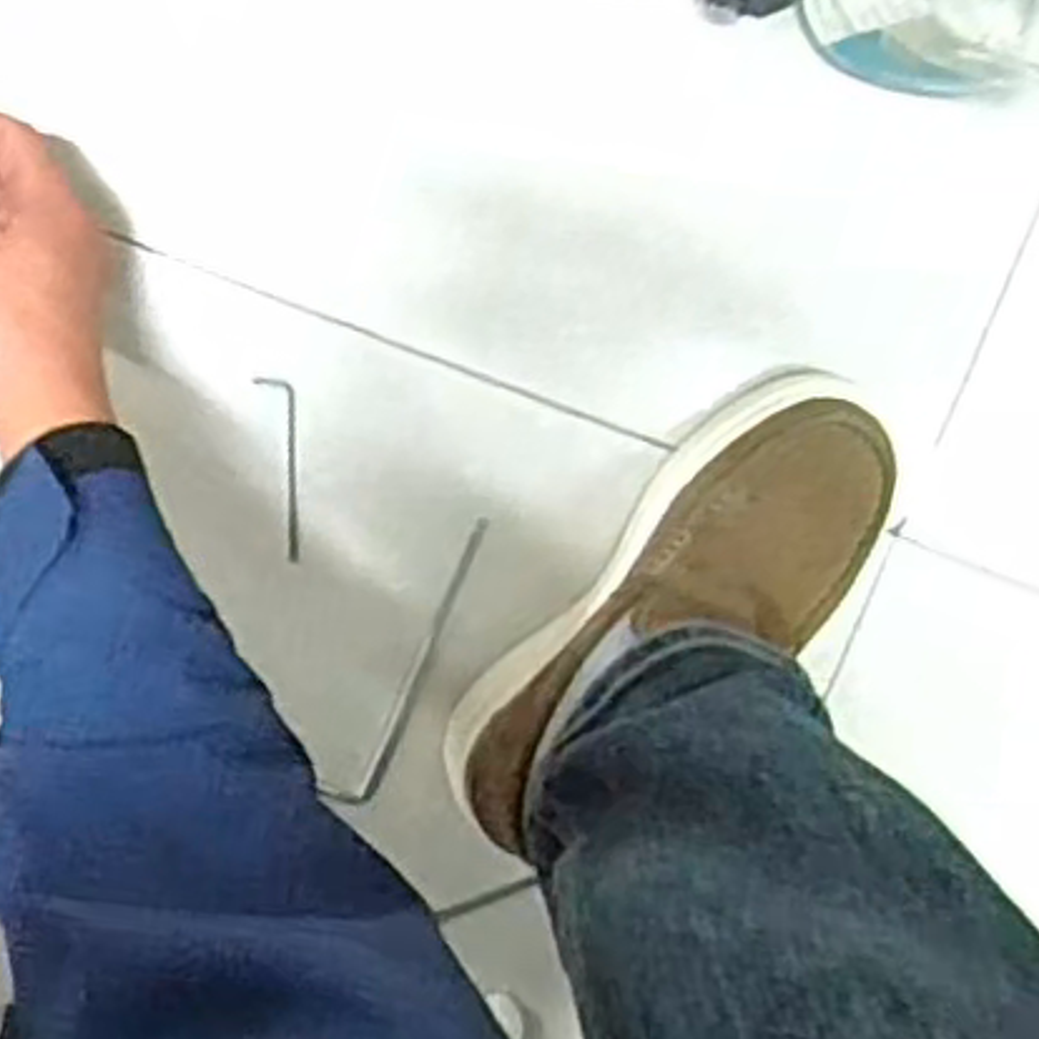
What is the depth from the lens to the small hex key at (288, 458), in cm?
73.2
